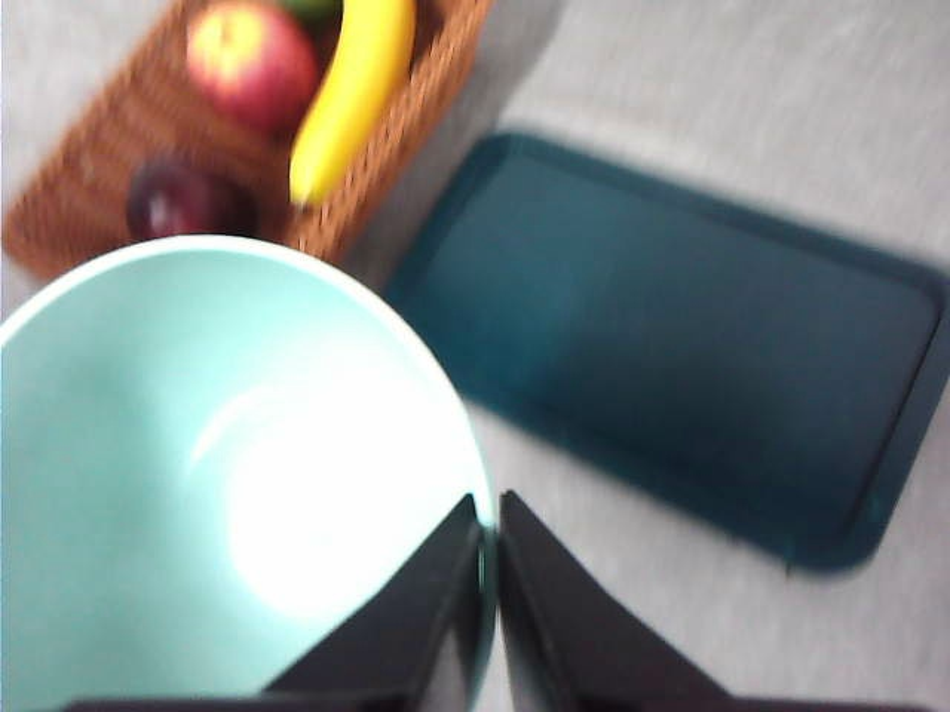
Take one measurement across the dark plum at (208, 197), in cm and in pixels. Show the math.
Physical size ≈ 6.4 cm
Edge pixels: (129, 201), (253, 196)
Apparent size = √((253 − 129)² + (201 − 196)²) = 124 px
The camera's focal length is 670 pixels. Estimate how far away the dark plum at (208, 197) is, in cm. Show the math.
Distance = focal length × physical size / apparent size = 670 × 6.4 / 124 = 34.6 cm
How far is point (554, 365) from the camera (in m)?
0.337
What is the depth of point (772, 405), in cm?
30.9
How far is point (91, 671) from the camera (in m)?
0.148
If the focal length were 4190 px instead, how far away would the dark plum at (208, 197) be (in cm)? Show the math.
Distance = focal length × physical size / apparent size = 4190 × 6.4 / 124 = 216.3 cm
